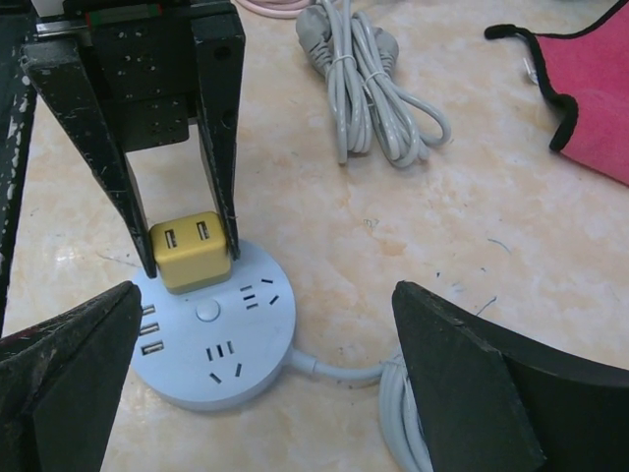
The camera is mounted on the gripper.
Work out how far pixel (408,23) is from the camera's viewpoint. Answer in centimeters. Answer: 46 centimeters
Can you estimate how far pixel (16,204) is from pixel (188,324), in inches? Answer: 7 inches
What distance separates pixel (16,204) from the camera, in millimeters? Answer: 310 millimeters
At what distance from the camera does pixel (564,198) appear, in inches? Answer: 14 inches
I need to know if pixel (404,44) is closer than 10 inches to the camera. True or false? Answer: False
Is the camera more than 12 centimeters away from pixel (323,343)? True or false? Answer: True
